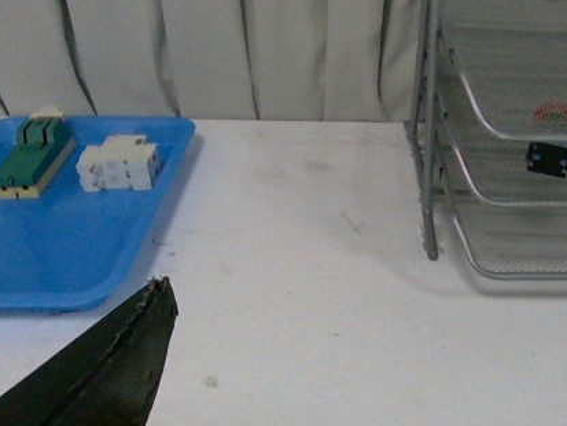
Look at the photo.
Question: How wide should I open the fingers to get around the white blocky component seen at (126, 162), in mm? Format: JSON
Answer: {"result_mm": 85}

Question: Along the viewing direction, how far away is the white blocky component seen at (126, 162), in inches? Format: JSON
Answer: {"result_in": 23.2}

